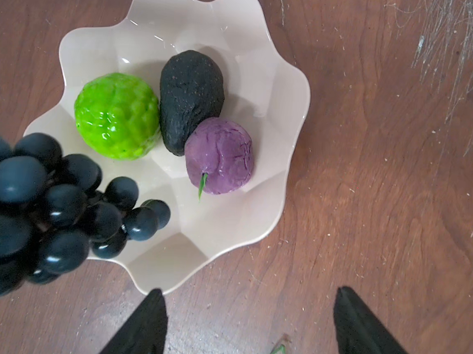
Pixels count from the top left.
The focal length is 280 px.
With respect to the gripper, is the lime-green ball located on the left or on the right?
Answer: left
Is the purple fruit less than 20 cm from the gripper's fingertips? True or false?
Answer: true
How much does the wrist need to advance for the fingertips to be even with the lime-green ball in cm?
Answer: 15.7
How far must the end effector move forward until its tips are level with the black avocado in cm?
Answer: 17.6
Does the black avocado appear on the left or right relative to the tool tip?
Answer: left
